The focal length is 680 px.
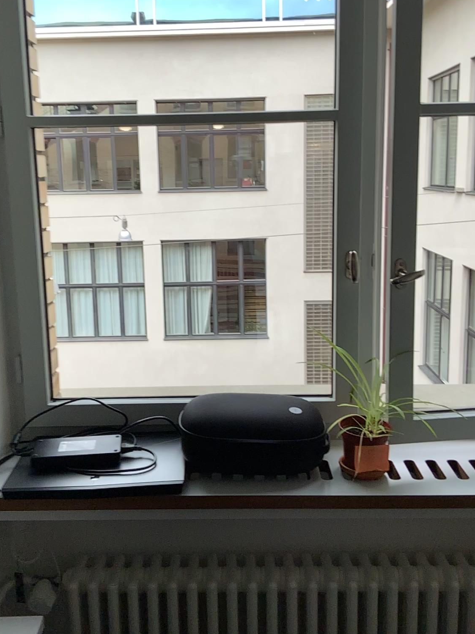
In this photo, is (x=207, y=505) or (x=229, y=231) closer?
(x=207, y=505)

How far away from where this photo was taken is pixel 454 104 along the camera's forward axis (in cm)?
267

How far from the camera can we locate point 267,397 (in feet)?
5.19

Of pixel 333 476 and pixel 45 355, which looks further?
pixel 45 355

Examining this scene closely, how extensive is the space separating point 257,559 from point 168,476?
401mm

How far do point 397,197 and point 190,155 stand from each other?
7.84ft

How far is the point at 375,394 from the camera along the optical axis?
162cm

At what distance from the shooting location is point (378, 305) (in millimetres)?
1605

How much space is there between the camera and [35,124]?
1.60 m

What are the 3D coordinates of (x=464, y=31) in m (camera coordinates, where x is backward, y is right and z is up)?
(-3.56, 1.21, 1.52)

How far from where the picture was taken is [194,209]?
3.49 m

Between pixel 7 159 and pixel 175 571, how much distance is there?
3.47ft

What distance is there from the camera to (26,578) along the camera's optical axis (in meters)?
1.67

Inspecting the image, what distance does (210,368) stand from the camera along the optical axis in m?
3.83

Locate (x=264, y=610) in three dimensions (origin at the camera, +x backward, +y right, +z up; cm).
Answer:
(-172, 7, -72)

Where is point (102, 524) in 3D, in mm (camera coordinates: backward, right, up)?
(-1679, -332, -506)

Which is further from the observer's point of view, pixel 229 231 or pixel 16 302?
pixel 229 231

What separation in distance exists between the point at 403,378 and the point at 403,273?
0.25m

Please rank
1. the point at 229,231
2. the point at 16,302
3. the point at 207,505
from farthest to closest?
the point at 229,231
the point at 16,302
the point at 207,505

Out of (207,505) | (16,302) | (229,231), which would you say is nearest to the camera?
(207,505)

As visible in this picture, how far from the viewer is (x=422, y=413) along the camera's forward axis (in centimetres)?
171

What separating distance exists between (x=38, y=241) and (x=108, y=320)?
252cm

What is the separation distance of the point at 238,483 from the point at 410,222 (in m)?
0.69
